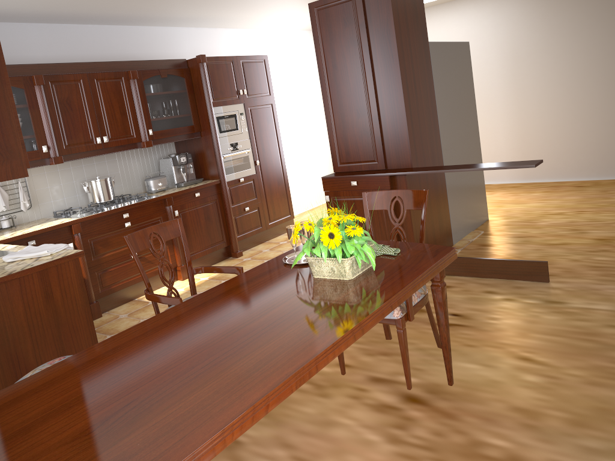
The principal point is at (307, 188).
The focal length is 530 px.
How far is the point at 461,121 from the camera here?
4.87 metres

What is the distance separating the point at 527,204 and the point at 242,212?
120 inches

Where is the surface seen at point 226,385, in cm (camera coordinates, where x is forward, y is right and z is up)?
(127, -19, -47)

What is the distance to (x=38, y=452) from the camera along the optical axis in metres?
1.11

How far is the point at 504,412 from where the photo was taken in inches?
87.9

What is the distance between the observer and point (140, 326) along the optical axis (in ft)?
5.75

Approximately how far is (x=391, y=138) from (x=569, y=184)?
10.9 feet

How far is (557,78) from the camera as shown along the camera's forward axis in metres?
6.40

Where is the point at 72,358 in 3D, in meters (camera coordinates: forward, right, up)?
(1.58, -0.70, -0.51)

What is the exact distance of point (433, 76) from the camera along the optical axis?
4424 mm

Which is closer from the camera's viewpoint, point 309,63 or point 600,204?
point 600,204

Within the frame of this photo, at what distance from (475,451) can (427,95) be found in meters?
2.91

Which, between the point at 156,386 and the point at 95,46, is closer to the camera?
the point at 156,386

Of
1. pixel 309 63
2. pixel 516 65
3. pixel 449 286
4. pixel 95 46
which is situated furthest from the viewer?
pixel 309 63

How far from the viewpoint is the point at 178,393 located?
127cm

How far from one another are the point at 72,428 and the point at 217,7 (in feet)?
14.7

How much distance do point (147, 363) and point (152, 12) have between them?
407 cm

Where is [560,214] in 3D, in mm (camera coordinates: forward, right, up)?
(5099, 2425, -255)

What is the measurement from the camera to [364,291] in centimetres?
174

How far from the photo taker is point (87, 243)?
13.8 ft

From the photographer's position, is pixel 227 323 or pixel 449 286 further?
pixel 449 286

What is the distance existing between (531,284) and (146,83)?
142 inches

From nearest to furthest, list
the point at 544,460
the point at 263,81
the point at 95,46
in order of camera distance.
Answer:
the point at 544,460
the point at 95,46
the point at 263,81
